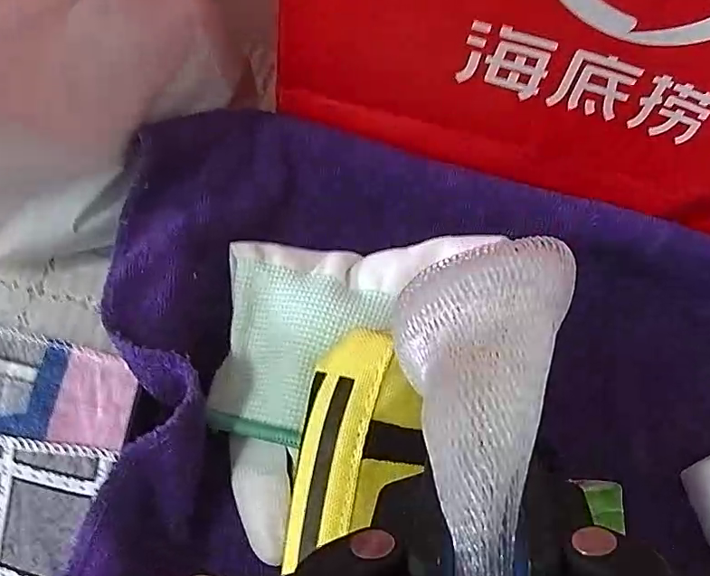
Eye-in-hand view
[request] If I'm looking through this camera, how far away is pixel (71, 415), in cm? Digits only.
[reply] 18.5
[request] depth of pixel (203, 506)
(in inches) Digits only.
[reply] 6.4
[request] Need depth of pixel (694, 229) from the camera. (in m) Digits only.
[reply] 0.218
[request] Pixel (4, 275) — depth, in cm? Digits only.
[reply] 20.6
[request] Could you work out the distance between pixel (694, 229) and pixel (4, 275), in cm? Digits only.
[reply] 30.7
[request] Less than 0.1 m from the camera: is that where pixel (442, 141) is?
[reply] No
